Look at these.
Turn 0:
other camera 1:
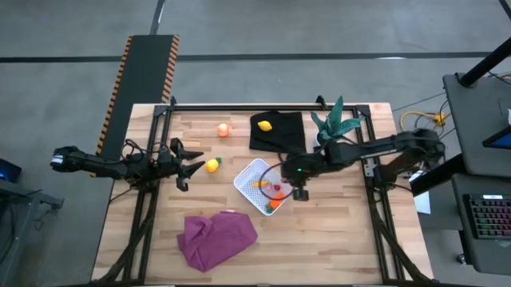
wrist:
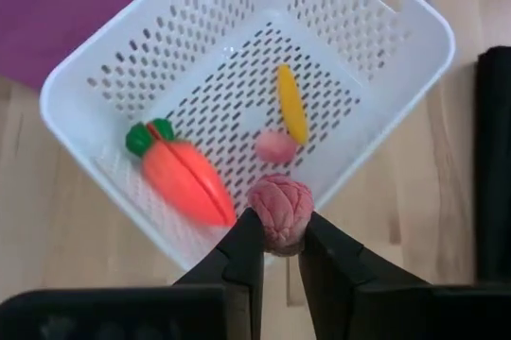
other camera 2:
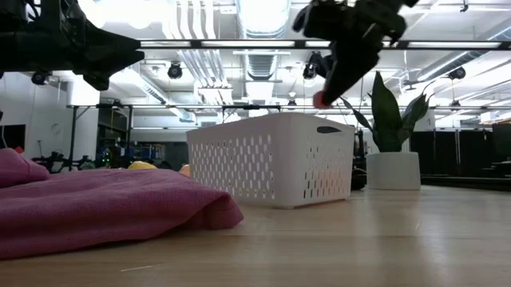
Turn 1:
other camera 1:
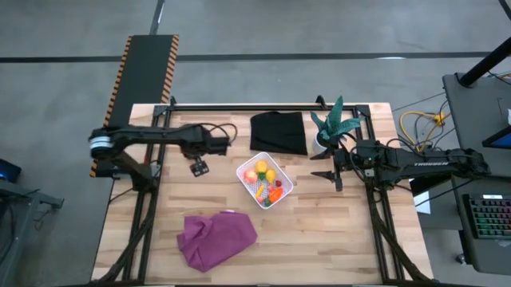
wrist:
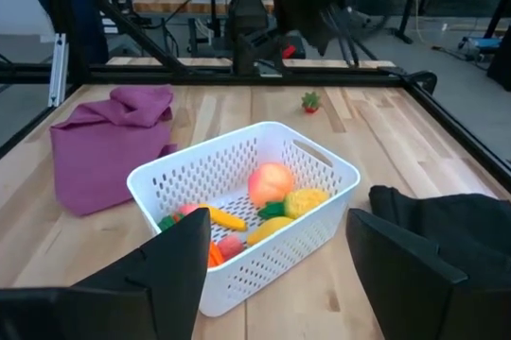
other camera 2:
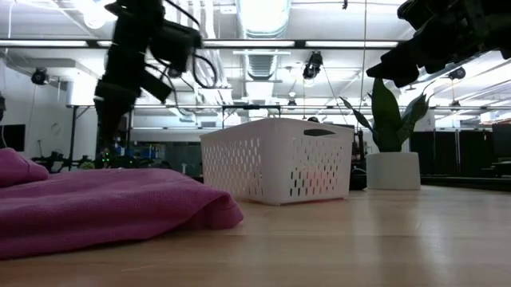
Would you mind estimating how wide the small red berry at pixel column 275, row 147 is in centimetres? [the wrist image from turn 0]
Around 2.9 centimetres
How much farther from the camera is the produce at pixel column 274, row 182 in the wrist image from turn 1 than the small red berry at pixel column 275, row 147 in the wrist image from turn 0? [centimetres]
12.8 centimetres
